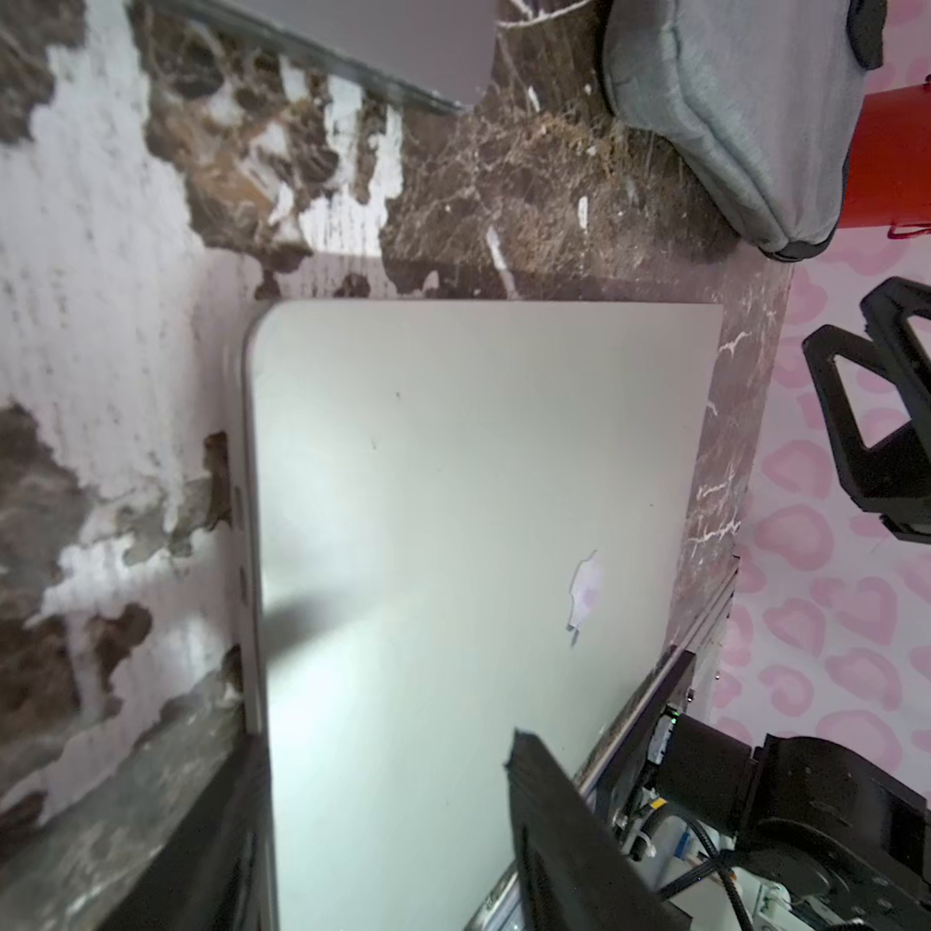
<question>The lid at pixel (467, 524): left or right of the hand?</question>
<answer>right</answer>
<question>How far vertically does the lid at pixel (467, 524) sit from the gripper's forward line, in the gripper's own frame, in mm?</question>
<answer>10 mm up</answer>
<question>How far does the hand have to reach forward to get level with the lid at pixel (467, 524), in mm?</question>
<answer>57 mm</answer>
